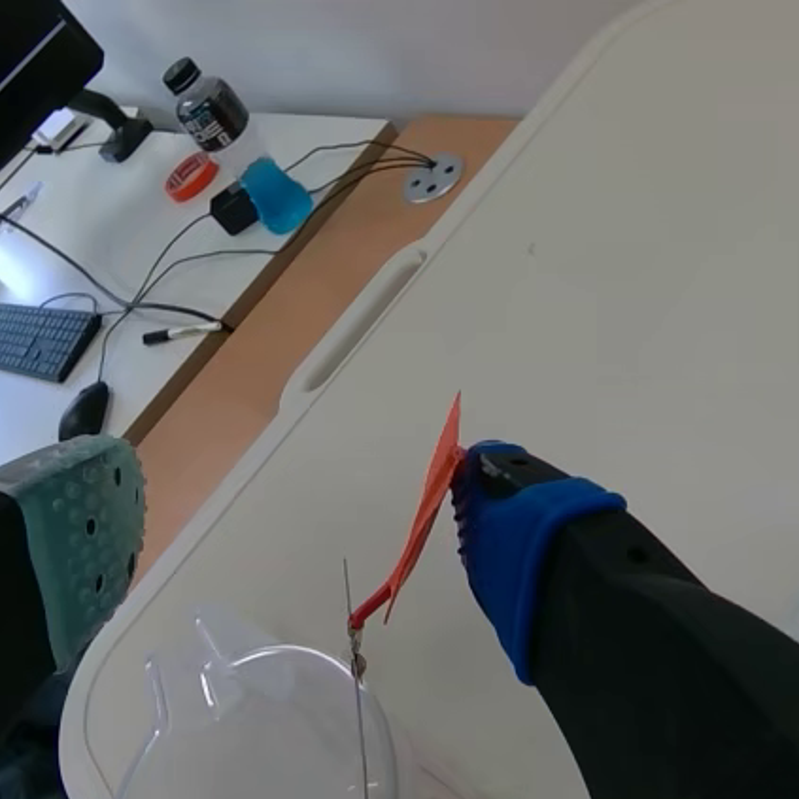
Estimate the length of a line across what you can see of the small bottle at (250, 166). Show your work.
Real span ≈ 22.1 cm
Edge pixels: (175, 65), (295, 225)
Span in the image = √((295 − 175)² + (225 − 65)²) = 200 px
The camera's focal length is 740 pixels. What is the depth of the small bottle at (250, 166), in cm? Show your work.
Distance from the camera = focal length × real span ÷ span in the image = 740 × 22.1 ÷ 200 = 81.8 cm
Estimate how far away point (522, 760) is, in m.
0.251
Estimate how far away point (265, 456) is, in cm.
39.0
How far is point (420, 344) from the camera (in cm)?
37.9
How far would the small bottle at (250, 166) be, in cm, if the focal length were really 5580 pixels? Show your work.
Distance from the camera = focal length × real span ÷ span in the image = 5580 × 22.1 ÷ 200 = 616.6 cm
